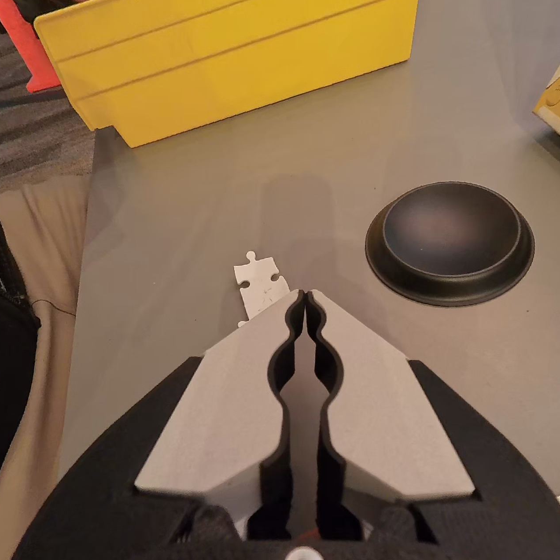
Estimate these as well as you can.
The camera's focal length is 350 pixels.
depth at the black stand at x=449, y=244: 18.9 cm.
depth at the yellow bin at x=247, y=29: 29.7 cm.
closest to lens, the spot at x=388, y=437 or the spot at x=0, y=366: The spot at x=388, y=437.
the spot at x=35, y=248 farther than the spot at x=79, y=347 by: 10.9 cm.
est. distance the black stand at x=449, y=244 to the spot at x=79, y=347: 22.7 cm.
